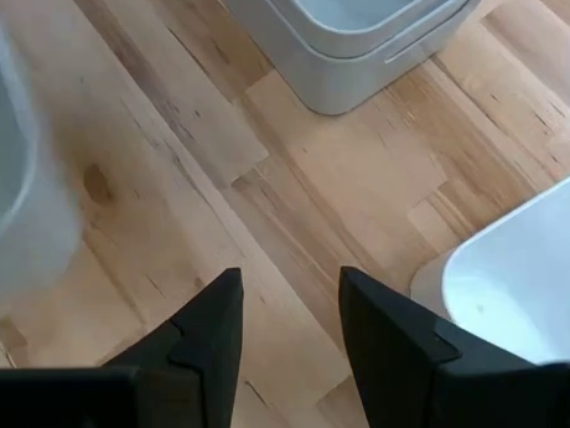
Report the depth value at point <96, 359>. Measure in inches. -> 10.0 in.
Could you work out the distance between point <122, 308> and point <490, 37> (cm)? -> 32.2 cm.
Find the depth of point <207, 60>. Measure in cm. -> 30.0 cm.
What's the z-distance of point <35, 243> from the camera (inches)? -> 10.6 in.
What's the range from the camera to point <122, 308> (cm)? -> 26.1 cm.
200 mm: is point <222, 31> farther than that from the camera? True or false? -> True.
